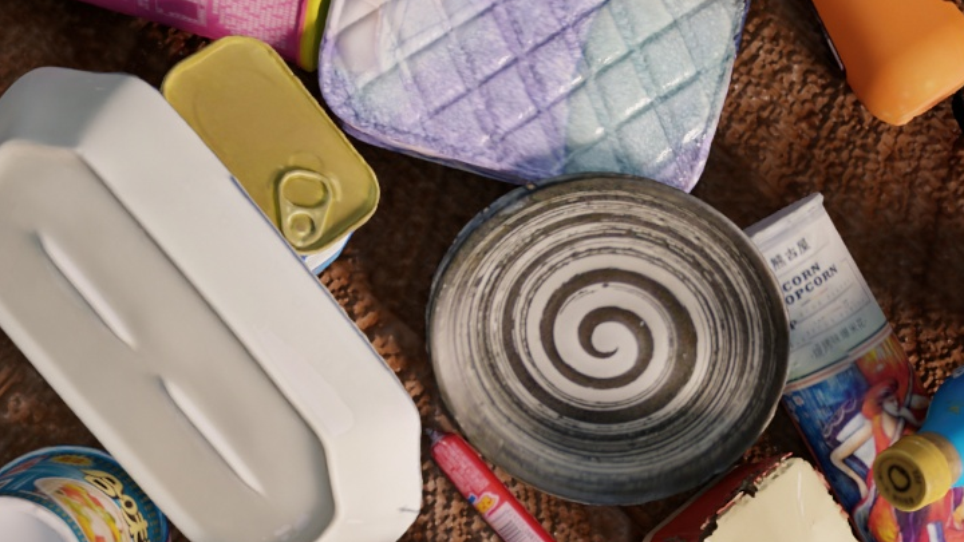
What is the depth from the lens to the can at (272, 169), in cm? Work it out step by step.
Edge pixels: (198, 51), (353, 233)
Real size parallel to the image plane: about 11.2 cm
Apparent size = sqrt((353 - 198)^2 + (233 - 51)^2) = 239 px
Focal length: about 1230 px
Distance = focal length * real size / apparent size = 1230 * 11.2 / 239 = 57.6 cm
